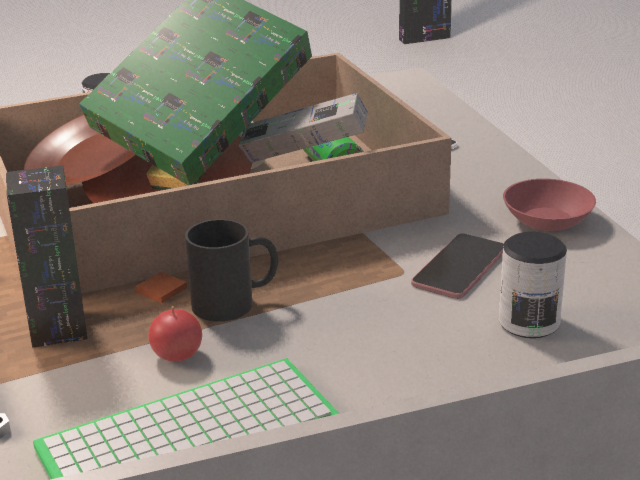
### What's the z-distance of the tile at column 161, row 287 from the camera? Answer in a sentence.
Along the camera's viewing axis, the tile at column 161, row 287 is 1.49 m out.

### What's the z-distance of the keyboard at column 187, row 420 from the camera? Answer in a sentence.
Along the camera's viewing axis, the keyboard at column 187, row 420 is 1.23 m out.

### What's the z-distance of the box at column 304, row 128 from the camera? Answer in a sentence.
Along the camera's viewing axis, the box at column 304, row 128 is 1.61 m out.

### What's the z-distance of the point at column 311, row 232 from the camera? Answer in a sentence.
Along the camera's viewing axis, the point at column 311, row 232 is 1.59 m out.

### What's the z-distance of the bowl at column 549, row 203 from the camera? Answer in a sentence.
Along the camera's viewing axis, the bowl at column 549, row 203 is 1.68 m out.

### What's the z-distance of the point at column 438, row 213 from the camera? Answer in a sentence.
Along the camera's viewing axis, the point at column 438, row 213 is 1.66 m out.

